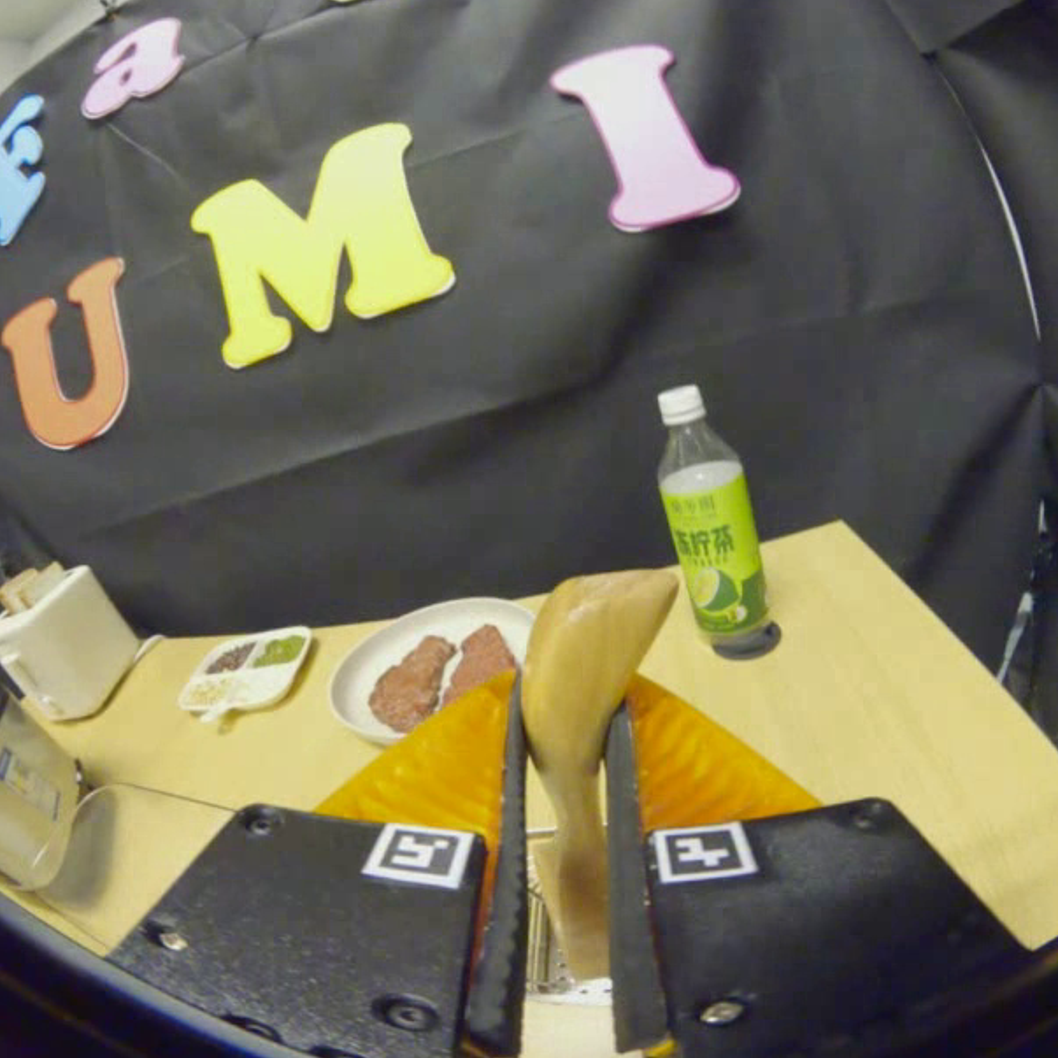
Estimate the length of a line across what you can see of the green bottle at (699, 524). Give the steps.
Real size ≈ 6.3 cm
Edge pixels: (669, 531), (753, 514)
Apparent size = √((753 - 669)² + (531 - 514)²) = 86 px
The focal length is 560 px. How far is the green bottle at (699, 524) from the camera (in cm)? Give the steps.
Distance from the camera = focal length × real size / apparent size = 560 × 6.3 / 86 = 41.0 cm
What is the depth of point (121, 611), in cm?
70.6
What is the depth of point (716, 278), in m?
0.64
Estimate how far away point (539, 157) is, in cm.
61.7
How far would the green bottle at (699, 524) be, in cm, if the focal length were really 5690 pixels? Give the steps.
Distance from the camera = focal length × real size / apparent size = 5690 × 6.3 / 86 = 416.8 cm
